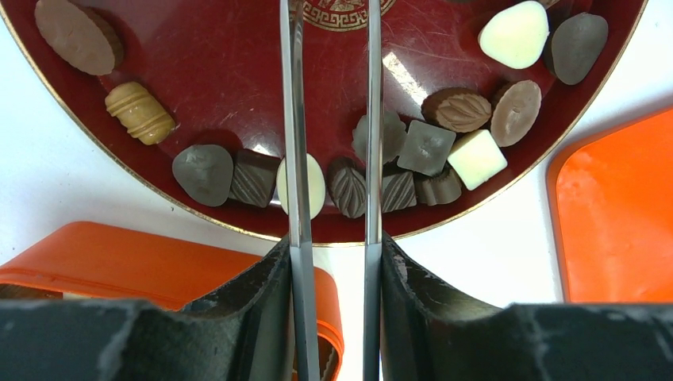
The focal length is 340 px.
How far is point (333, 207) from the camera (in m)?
0.206
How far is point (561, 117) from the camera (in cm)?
18.9
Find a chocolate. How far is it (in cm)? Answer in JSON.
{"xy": [517, 102], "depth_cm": 18.5}
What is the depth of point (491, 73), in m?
0.192
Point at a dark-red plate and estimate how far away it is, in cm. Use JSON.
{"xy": [201, 45], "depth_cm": 17.7}
